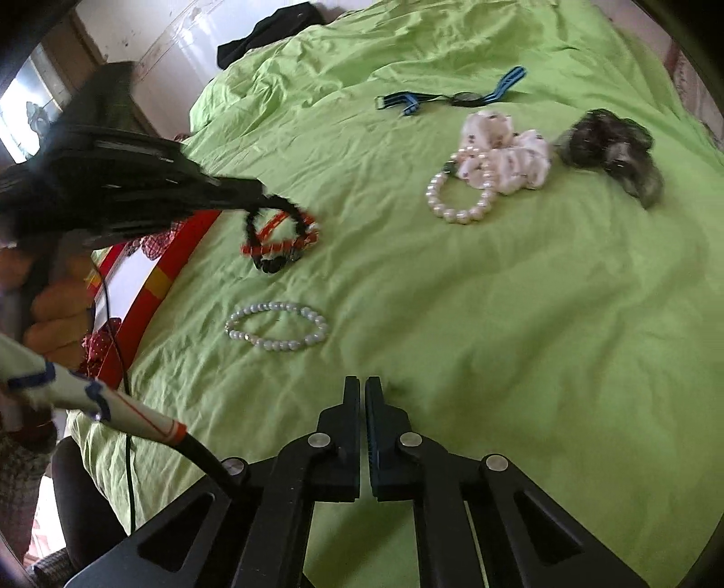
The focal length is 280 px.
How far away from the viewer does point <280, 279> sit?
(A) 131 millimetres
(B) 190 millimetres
(B) 190 millimetres
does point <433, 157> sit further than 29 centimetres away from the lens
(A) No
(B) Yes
(A) No
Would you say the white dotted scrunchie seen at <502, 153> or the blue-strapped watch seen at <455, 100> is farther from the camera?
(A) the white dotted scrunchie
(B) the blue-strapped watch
(B) the blue-strapped watch
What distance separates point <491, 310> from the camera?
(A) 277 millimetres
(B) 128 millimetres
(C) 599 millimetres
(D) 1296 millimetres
(B) 128 millimetres
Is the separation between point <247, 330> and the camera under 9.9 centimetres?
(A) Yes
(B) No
(B) No
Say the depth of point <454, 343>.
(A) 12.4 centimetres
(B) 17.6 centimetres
(A) 12.4 centimetres
